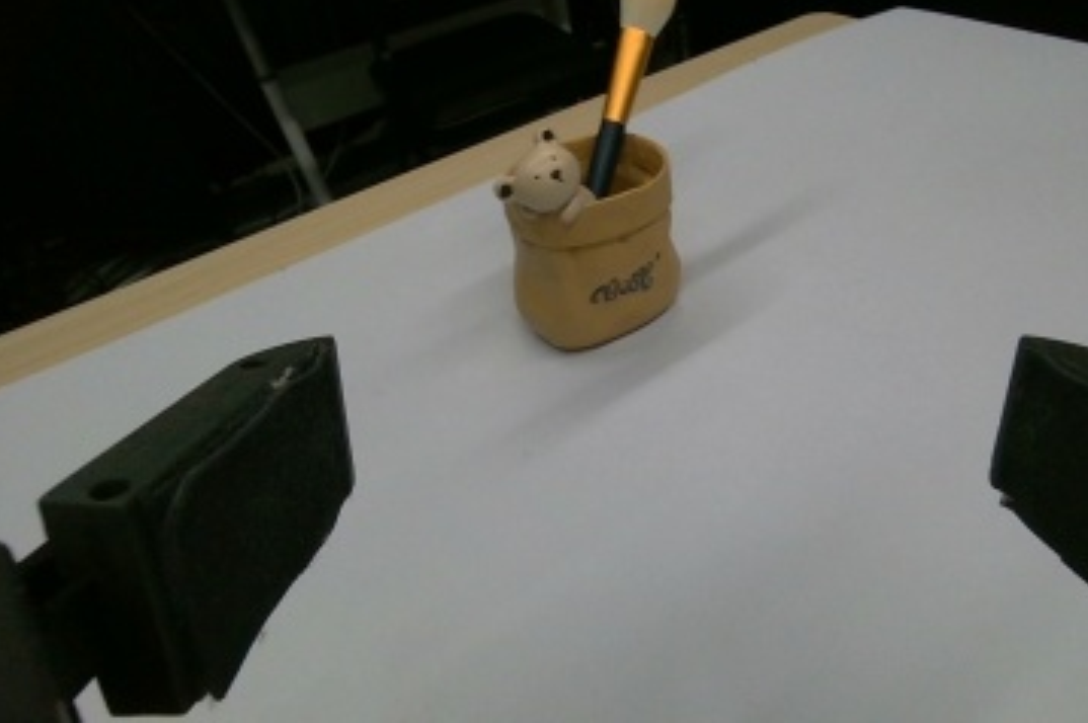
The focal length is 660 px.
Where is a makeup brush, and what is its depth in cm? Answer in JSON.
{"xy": [645, 28], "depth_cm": 28.1}
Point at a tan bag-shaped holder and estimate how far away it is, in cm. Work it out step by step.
Pixel: (597, 265)
Edges: (519, 251), (670, 234)
Apparent span = sqrt((670 - 519)^2 + (251 - 234)^2) = 152 px
Actual span ≈ 6.9 cm
Distance from the camera = focal length * actual span / apparent span = 660 * 6.9 / 152 = 30.0 cm
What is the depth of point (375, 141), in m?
1.86
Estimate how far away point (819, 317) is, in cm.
31.9
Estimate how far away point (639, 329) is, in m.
0.33
